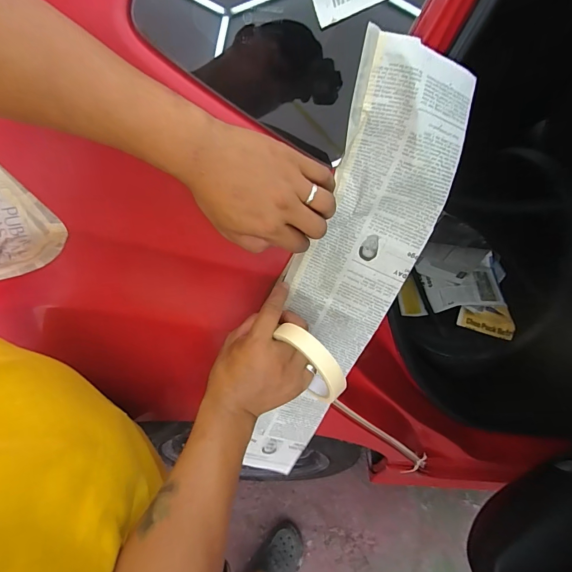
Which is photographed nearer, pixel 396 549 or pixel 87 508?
pixel 87 508

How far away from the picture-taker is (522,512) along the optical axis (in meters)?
0.560

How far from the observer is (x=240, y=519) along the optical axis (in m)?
1.110

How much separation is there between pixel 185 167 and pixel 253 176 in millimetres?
59

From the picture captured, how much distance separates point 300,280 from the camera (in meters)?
0.425

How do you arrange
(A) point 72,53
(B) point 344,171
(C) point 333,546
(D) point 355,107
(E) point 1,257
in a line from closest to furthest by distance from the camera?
(A) point 72,53 < (D) point 355,107 < (B) point 344,171 < (E) point 1,257 < (C) point 333,546

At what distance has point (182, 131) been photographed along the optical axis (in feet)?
0.980

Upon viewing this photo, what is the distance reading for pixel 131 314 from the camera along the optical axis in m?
0.473

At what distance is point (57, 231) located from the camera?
429 mm

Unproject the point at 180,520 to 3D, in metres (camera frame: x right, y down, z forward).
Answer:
(-0.092, 0.204, 0.303)

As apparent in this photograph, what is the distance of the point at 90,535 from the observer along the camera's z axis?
265 millimetres

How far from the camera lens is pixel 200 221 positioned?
0.411 metres

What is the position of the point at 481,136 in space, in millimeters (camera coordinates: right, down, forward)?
(816, -622, 1563)

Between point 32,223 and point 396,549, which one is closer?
point 32,223

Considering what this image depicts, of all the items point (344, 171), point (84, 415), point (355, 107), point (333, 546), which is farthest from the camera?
point (333, 546)

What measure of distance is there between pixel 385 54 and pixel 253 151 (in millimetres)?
143

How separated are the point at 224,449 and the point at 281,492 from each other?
37.89 inches

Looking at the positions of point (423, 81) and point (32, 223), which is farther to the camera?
point (32, 223)

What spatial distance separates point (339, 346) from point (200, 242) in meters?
0.209

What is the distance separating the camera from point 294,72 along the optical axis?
23.60 inches

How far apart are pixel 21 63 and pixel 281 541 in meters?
1.202

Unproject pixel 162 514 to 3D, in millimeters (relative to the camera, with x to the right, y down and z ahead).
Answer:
(-109, 202, 308)

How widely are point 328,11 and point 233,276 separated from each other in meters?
0.268
